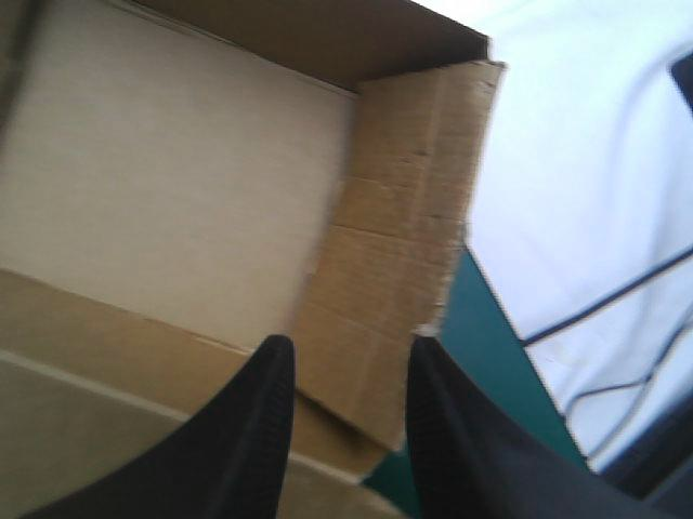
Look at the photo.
Of pixel 605,174 and pixel 38,137, which has the smaller depth?
A. pixel 38,137 B. pixel 605,174
A. pixel 38,137
Please report the distance between the lens and pixel 687,204.
A. 22.0 inches B. 14.0 inches
B. 14.0 inches
How far away does pixel 533,134 sit from the point where this was shot?
A. 2.1 inches B. 3.9 inches C. 7.3 inches D. 13.6 inches
D. 13.6 inches
What depth would a depth sensor at the camera report for pixel 46,101?
A. 11.7 inches B. 20.4 inches C. 35.7 inches
A. 11.7 inches
Pixel 230,274 nearer to the lens than pixel 605,53?
A. No B. Yes
B. Yes
In the actual world, pixel 533,134 is how far from pixel 605,174?
A. 2.1 inches B. 4.2 inches
A. 2.1 inches
How far apart are pixel 46,101 and pixel 687,204 in real space, point to point?
A. 7.1 inches B. 15.6 inches C. 75.3 inches D. 34.3 inches
B. 15.6 inches
